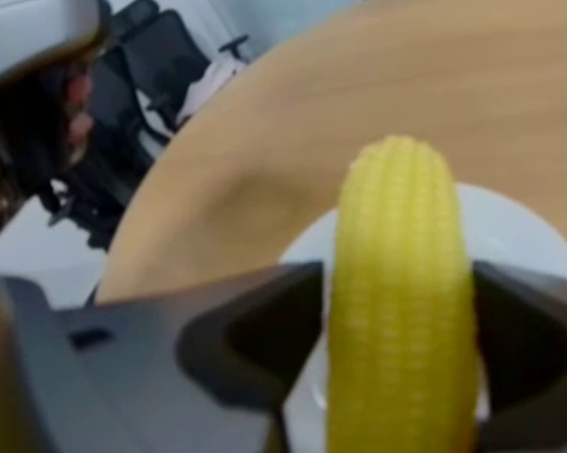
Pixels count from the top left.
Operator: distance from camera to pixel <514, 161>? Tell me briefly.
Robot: Roughly 10.1 cm from the viewpoint.
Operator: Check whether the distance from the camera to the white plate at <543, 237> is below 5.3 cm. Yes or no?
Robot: no
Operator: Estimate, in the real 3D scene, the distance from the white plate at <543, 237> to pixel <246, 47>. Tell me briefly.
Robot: I get 181.1 cm.
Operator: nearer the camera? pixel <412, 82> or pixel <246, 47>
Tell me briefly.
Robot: Pixel <412, 82> is the nearer one.
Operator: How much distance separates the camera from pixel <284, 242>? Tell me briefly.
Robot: Its depth is about 16.8 cm.
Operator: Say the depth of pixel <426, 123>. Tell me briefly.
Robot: 15.1 cm from the camera.
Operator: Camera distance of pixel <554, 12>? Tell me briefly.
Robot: 11.3 cm or so.
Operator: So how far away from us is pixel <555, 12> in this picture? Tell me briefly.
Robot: Roughly 11.1 cm from the viewpoint.
